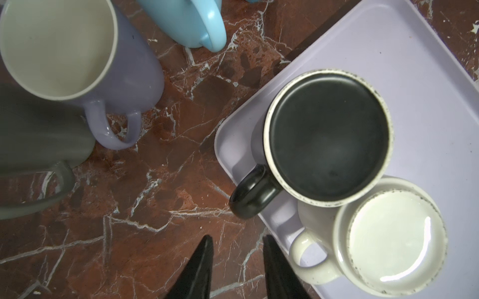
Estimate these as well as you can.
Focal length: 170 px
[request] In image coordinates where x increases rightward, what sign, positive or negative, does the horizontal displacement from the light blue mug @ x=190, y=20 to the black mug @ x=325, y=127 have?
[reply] Positive
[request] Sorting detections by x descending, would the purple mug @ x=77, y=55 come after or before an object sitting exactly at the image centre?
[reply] After
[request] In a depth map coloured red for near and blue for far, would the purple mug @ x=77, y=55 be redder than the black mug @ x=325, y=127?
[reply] No
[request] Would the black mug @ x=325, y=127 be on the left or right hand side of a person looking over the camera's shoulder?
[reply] Right
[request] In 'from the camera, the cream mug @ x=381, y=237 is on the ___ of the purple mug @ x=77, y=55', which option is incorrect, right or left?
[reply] Left
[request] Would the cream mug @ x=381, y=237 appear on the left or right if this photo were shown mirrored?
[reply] Left
